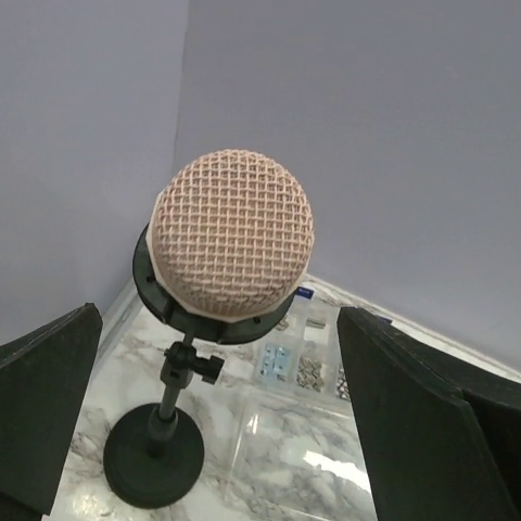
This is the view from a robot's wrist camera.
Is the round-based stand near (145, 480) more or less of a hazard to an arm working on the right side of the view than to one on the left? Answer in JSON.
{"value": "less"}

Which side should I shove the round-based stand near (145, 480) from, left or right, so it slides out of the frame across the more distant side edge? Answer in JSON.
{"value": "left"}

